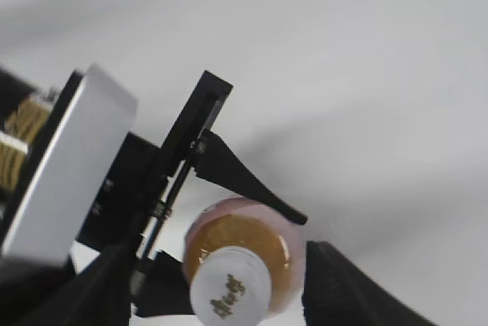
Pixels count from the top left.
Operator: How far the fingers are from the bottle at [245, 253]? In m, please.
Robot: 0.037 metres
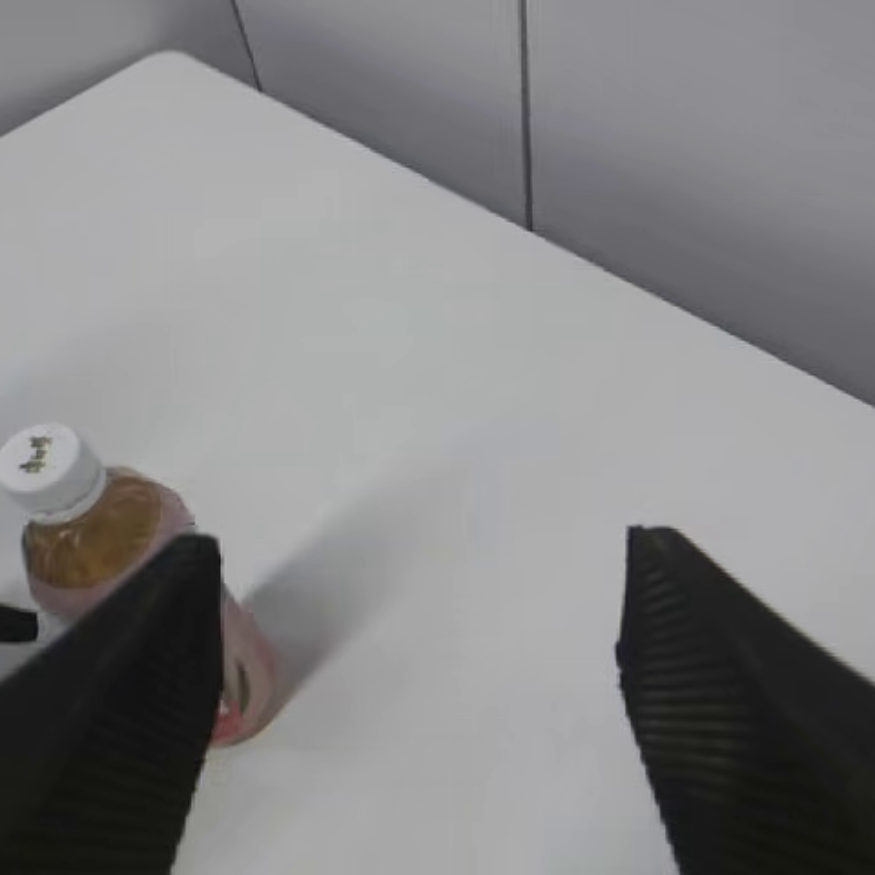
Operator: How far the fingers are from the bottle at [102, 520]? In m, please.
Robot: 0.261 metres
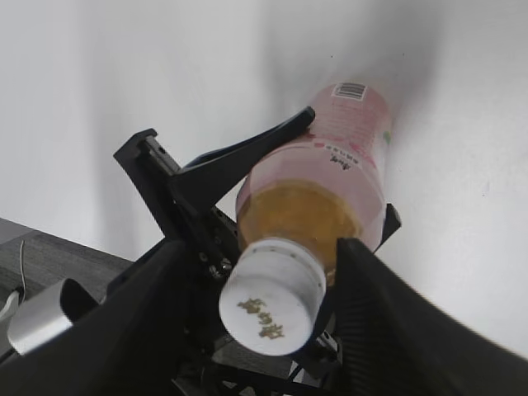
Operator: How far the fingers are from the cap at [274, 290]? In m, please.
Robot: 0.009 metres
